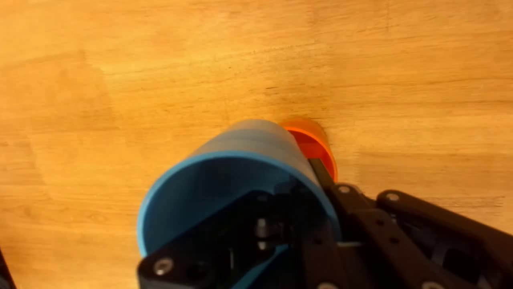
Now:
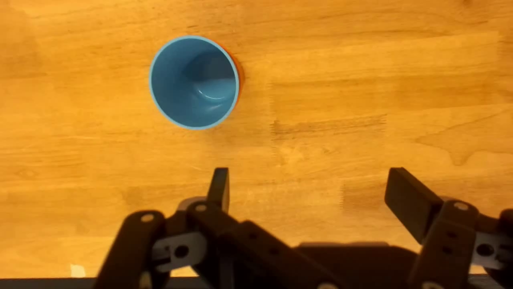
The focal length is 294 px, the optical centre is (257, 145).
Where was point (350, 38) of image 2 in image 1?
[465, 108]
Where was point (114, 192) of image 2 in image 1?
hidden
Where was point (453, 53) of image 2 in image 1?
out of view
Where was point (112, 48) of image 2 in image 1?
[184, 107]
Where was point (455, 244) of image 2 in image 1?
on the gripper
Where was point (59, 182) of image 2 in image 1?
[128, 229]
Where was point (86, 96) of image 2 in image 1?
[156, 152]
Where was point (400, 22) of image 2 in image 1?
out of view
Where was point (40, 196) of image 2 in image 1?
[109, 239]
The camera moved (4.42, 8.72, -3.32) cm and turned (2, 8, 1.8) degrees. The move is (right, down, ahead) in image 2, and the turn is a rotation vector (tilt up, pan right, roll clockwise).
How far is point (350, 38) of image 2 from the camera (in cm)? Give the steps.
Same point in image 1: (465, 108)
Lens distortion: small
Corrected for the turn = (465, 108) rotated by (-2, -8, -1.8) degrees = (407, 116)
Shift in y = 116 - 38 = 78 px
Pixels from centre = 116 - 145 = -29 px
Depth = (focal length * move down - pixels from centre * move ahead) / shift = (294 * 8.72 - (-29) * (-3.32)) / 78 = (2563.68 - 96.28) / 78 = 2467.4 / 78 = 31.6 cm
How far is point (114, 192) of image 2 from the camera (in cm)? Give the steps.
Same point in image 1: hidden, so can't triangulate
Depth: about 41.0 cm
